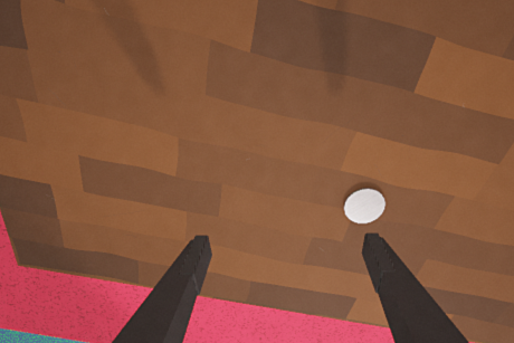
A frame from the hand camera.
The spot at pixel 140,88: offset from the fingertips, in the hand frame?
Answer:
left: 6.9 cm / up: 6.1 cm / forward: 3.9 cm
Tell me the horizontal and vertical moves to align the end effector with the spot at pixel 303,7.
Answer:
right: 0.7 cm / up: 9.2 cm
I wonder which is closer to the gripper fingertips, the spot at pixel 397,39 or the coin.
Answer:
the coin
What's the along-axis gap between the gripper tips and the spot at pixel 303,7?
Answer:
4.0 cm
